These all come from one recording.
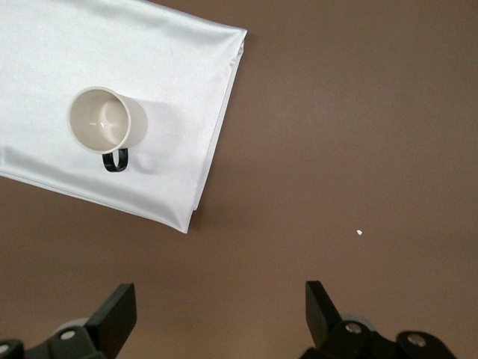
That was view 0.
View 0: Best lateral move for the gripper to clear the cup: right.
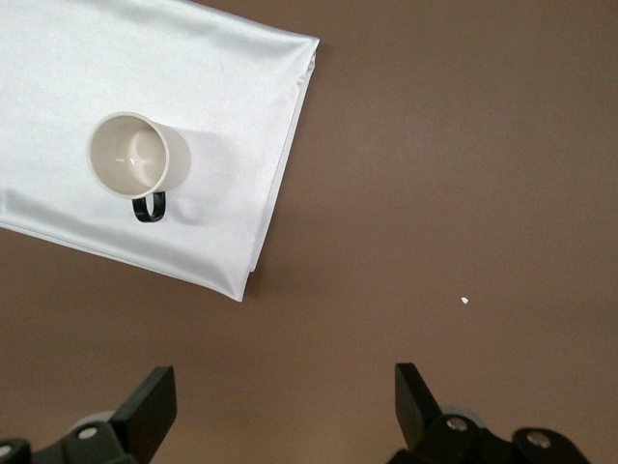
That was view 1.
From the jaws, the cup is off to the left as seen in the photo.
